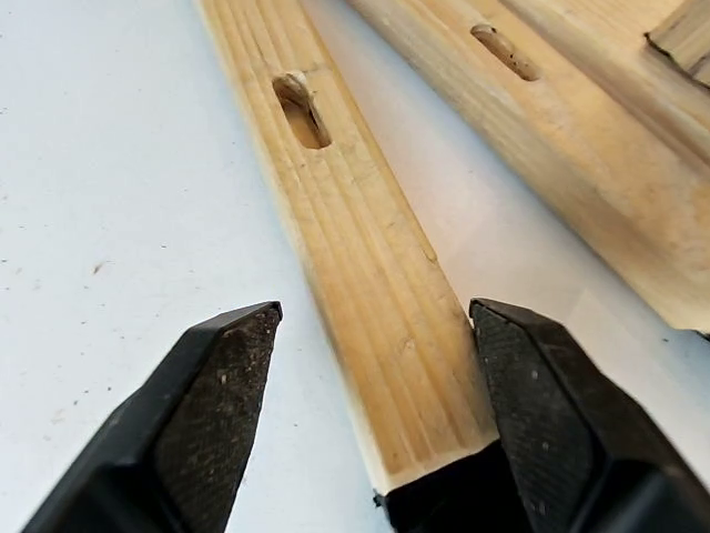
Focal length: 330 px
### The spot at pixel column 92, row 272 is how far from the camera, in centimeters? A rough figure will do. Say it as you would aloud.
twelve centimetres

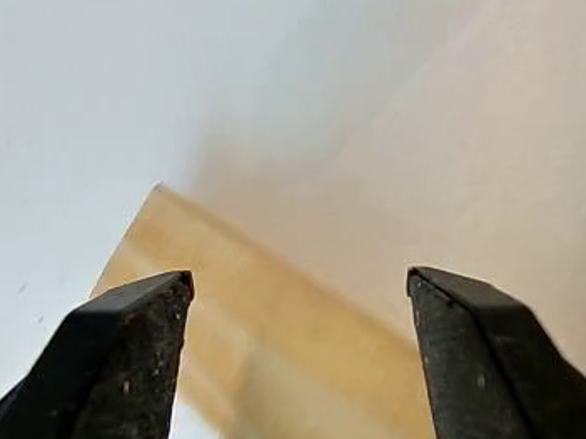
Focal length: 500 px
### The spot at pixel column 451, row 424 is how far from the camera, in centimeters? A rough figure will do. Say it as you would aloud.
eight centimetres

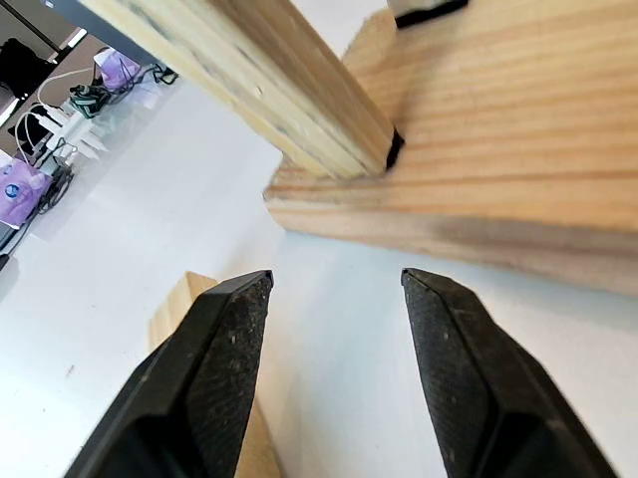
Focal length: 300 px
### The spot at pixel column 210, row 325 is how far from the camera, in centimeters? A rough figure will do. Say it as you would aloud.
six centimetres

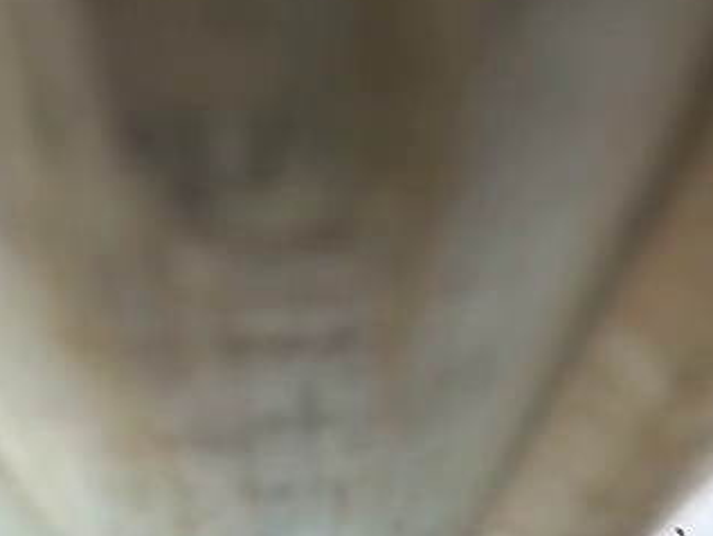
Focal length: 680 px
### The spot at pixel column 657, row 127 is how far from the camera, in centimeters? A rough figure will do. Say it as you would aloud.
four centimetres

